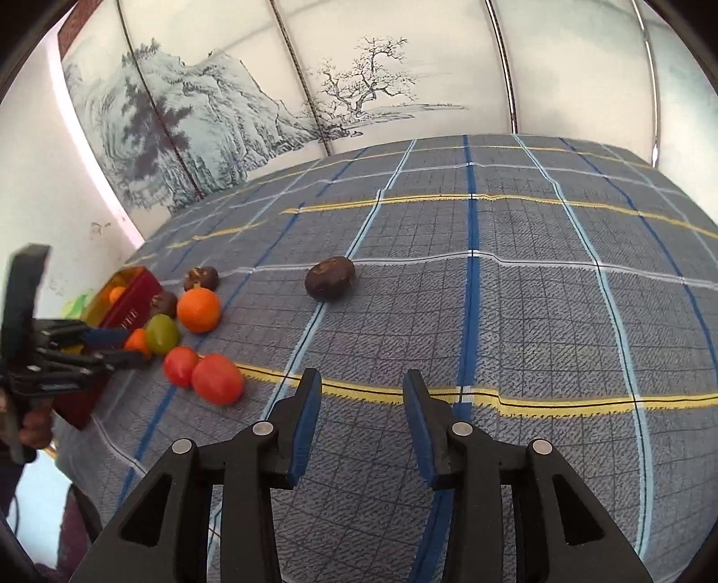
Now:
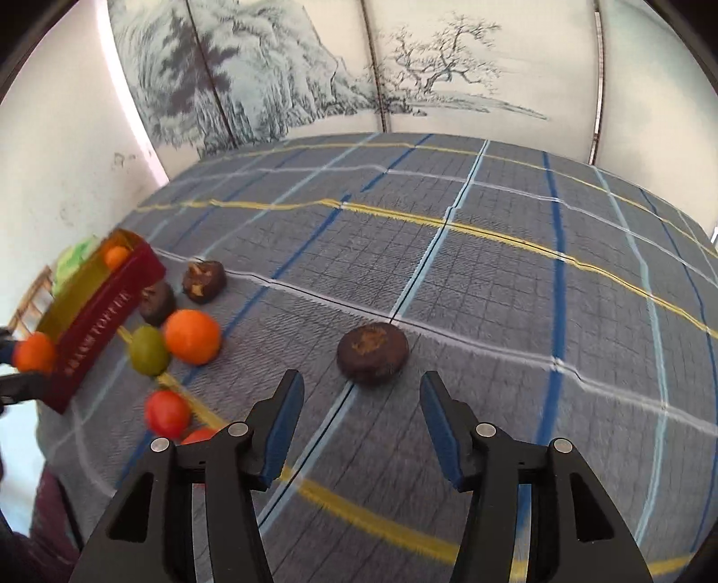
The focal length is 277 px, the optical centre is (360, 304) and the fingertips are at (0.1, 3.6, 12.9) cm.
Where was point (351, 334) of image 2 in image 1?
[312, 268]
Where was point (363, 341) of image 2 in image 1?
[321, 268]
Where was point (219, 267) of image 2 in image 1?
[213, 270]
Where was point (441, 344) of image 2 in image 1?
[381, 266]
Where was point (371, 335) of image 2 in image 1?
[326, 263]
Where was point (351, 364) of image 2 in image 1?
[314, 283]
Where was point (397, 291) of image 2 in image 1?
[346, 247]
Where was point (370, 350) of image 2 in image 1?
[326, 270]
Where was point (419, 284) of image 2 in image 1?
[362, 239]
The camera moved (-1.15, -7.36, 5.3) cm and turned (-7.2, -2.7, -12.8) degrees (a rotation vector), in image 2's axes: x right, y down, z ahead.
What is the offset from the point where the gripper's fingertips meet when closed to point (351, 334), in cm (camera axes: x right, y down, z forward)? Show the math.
In image 1: (312, 268)
Lens distortion: small
Without the rotation = (312, 268) rotated by (7.2, 2.7, 12.8) degrees = (337, 224)
Shift in y = 224 - 334 = -110 px
Pixels from centre = 224 - 304 = -80 px
Depth = (focal length * move down - pixels from centre * move ahead) / shift = (277 * (-7.36) - (-80) * 5.3) / (-110) = (-2038.72 - (-424)) / (-110) = -1614.72 / (-110) = 14.7 cm
Right of the camera = (x - centre x) * depth / focal length = (351 - 360) * 14.7 / 277 = -0.5 cm
Down from the camera = (y - centre y) * depth / focal length = (334 - 304) * 14.7 / 277 = 1.6 cm
Offset = (right, down, depth) - fingertips = (-0.5, 1.6, 14.7) - (0.1, 3.6, 12.9) = (-0.6, -2.0, 1.8) cm
Between the fingers? no
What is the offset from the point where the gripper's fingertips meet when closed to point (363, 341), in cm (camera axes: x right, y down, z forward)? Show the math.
In image 1: (321, 268)
Lens distortion: small
Without the rotation = (321, 268) rotated by (7.2, 2.7, 12.8) degrees = (346, 226)
Shift in y = 226 - 341 = -115 px
Pixels from centre = 226 - 304 = -78 px
Depth = (focal length * move down - pixels from centre * move ahead) / shift = (277 * (-7.36) - (-78) * 5.3) / (-115) = (-2038.72 - (-413.4)) / (-115) = -1625.32 / (-115) = 14.1 cm
Right of the camera = (x - centre x) * depth / focal length = (363 - 360) * 14.1 / 277 = 0.2 cm
Down from the camera = (y - centre y) * depth / focal length = (341 - 304) * 14.1 / 277 = 1.9 cm
Offset = (right, down, depth) - fingertips = (0.2, 1.9, 14.1) - (0.1, 3.6, 12.9) = (0.1, -1.7, 1.2) cm
Between the fingers? no
